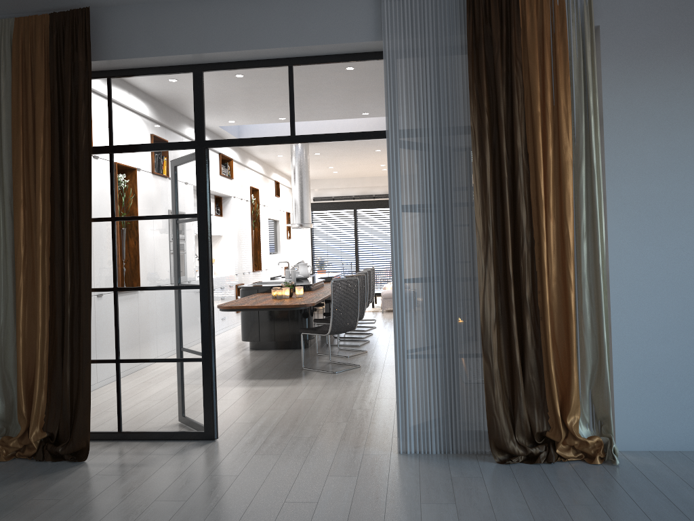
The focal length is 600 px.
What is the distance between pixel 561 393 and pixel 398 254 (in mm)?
1333

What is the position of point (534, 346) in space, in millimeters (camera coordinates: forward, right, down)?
(3744, 1168, 636)

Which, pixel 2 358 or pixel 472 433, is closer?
pixel 472 433

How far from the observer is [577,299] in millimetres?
3772

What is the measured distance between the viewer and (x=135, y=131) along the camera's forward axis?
14.4 ft

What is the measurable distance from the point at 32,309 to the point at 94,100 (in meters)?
1.56

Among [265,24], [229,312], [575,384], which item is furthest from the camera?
[229,312]

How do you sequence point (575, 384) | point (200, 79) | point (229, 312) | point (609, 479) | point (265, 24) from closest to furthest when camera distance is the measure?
1. point (609, 479)
2. point (575, 384)
3. point (265, 24)
4. point (200, 79)
5. point (229, 312)

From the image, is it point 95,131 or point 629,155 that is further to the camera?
point 95,131

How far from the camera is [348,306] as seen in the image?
264 inches

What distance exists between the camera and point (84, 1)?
408 centimetres

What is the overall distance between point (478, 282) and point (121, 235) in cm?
257

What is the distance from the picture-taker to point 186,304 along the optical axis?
14.2ft

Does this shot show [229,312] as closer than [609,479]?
No

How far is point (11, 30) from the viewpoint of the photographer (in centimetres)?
423

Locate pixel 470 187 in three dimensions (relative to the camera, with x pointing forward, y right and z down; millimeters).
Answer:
(3858, 790, -367)

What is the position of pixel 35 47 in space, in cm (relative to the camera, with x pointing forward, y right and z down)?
(417, -216, -137)

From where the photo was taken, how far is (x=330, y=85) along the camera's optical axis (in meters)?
4.23

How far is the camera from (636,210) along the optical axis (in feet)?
12.5

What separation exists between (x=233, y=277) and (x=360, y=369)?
489 centimetres

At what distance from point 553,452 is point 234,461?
1983 mm

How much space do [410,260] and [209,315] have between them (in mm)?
1505

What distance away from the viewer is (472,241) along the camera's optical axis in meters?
3.85
